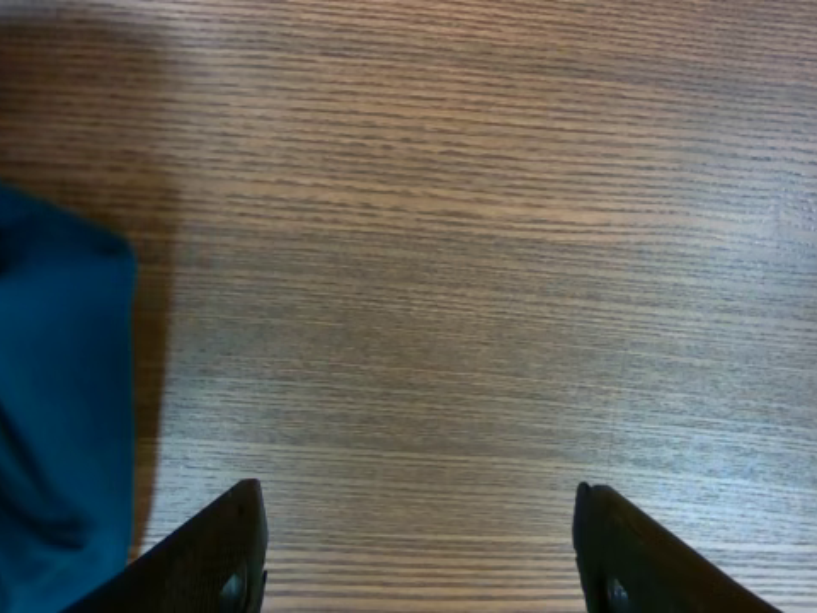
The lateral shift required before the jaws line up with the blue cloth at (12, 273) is 127 mm left.
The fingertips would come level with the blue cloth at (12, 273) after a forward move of 82 mm.
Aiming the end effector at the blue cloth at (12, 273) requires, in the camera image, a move up.
